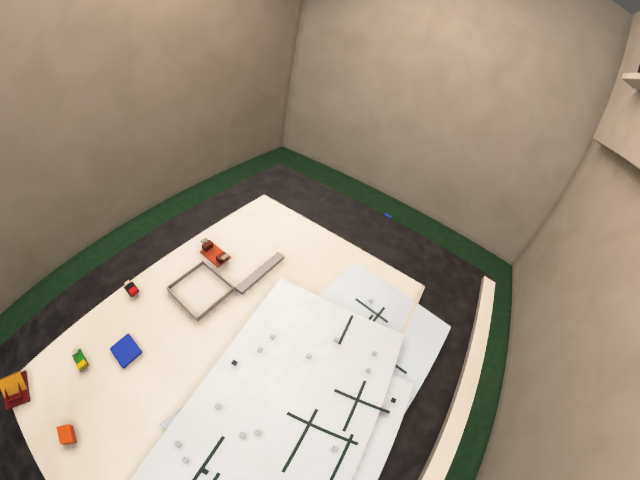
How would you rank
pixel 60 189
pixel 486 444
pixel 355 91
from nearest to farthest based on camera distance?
1. pixel 486 444
2. pixel 60 189
3. pixel 355 91

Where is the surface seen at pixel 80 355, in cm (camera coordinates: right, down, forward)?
(-51.7, 25.0, 36.9)

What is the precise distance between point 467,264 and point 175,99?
2.026 metres

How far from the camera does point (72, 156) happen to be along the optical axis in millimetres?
1061

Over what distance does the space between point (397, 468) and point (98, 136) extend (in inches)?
80.57

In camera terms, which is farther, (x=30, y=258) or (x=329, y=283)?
(x=30, y=258)

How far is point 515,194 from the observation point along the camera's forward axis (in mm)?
1791

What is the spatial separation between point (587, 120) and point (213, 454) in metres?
2.639

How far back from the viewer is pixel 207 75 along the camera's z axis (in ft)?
5.347

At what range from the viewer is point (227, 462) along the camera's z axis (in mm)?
311

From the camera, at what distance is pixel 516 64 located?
4.170ft

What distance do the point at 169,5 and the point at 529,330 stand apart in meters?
3.101

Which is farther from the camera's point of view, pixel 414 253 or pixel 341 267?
pixel 414 253

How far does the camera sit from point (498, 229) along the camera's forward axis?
2.028m

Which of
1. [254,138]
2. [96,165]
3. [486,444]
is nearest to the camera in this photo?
[486,444]

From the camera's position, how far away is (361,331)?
551mm

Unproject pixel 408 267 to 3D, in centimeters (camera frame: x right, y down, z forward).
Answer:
(26.8, 8.3, 77.3)

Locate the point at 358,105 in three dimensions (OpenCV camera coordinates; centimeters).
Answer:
(35.3, -123.4, 220.9)

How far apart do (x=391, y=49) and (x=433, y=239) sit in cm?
166.7

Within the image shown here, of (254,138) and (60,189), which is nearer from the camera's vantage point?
(60,189)

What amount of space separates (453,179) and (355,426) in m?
2.184

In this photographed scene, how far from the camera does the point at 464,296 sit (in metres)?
0.720

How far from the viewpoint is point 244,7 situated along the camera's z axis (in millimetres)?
1457
